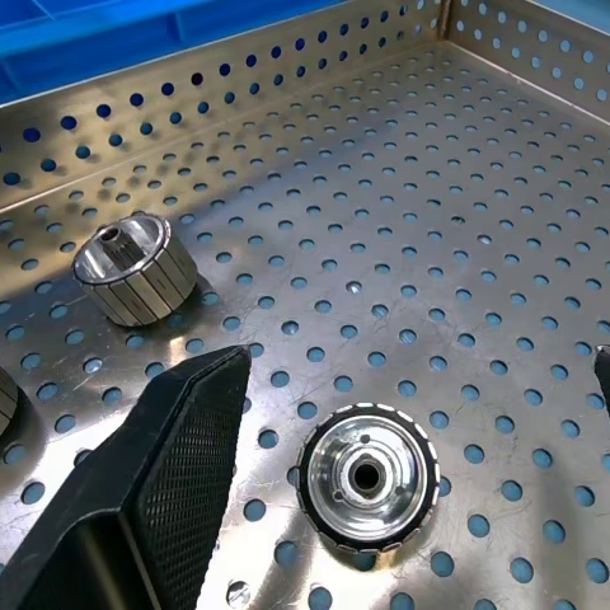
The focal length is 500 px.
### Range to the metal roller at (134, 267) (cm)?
16.3 centimeters

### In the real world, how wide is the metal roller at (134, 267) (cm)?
3.5 centimeters

